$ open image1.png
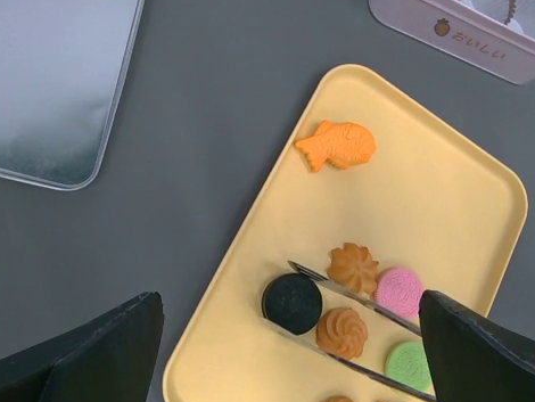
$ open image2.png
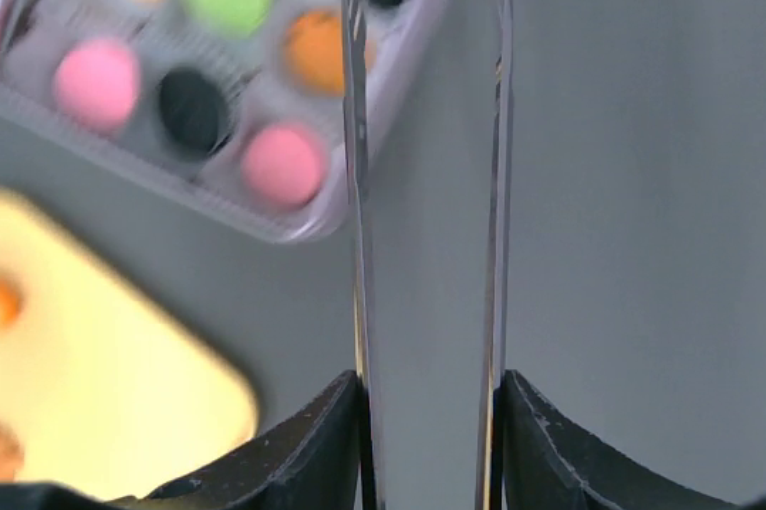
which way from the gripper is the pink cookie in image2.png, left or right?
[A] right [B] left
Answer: B
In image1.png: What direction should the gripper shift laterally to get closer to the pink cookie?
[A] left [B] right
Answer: B
